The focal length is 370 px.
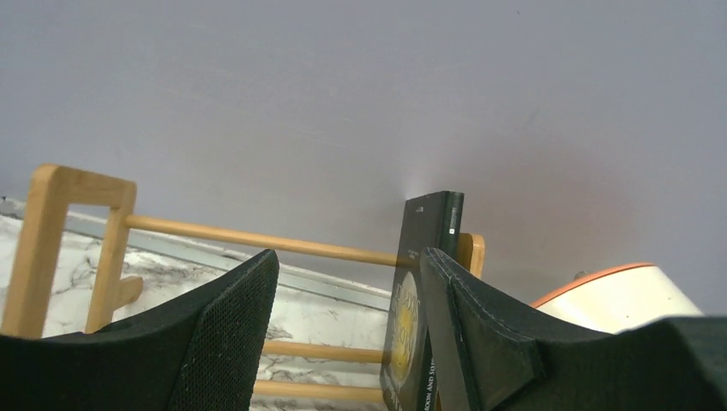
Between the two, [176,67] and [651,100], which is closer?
[651,100]

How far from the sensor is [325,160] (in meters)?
0.42

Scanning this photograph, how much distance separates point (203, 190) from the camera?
479mm

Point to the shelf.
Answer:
(258, 242)

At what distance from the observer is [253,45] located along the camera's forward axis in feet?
1.13

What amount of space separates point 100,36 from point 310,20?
211 millimetres

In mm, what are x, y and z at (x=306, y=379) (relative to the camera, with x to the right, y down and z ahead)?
(-73, 204, 444)

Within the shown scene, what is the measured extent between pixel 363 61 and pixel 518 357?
1.075ft

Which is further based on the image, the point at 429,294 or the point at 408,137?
the point at 408,137

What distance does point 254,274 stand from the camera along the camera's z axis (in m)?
0.12

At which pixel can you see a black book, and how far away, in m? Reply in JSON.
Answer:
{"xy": [422, 226], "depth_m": 0.355}

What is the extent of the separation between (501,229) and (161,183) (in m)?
0.44

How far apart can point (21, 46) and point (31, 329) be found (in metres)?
0.29

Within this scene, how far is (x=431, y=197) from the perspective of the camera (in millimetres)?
337

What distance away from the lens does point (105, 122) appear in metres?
0.42

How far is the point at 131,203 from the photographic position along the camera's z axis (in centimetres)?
40.0

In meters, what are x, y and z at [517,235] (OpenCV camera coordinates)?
(0.190, 0.033, 0.468)

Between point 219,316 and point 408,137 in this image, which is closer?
point 219,316

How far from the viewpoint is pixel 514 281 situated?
524mm
